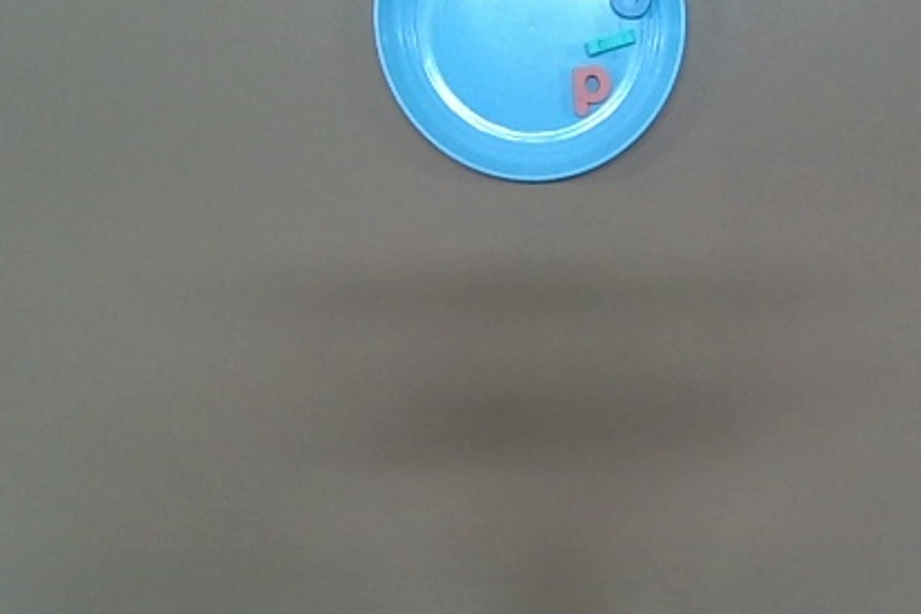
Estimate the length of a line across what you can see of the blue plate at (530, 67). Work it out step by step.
True span ≈ 19.7 cm
Edges: (374, 17), (684, 17)
Span in pixels = 684 − 374 = 310 px
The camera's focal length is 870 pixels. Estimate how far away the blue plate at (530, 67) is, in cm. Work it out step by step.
Distance = focal length × true span ÷ span in pixels = 870 × 19.7 ÷ 310 = 55.3 cm
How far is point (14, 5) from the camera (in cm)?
55.9
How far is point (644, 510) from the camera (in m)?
0.666
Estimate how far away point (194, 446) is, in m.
0.644
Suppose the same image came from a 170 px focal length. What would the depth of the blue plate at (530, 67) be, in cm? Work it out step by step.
Distance = focal length × true span ÷ span in pixels = 170 × 19.7 ÷ 310 = 10.8 cm
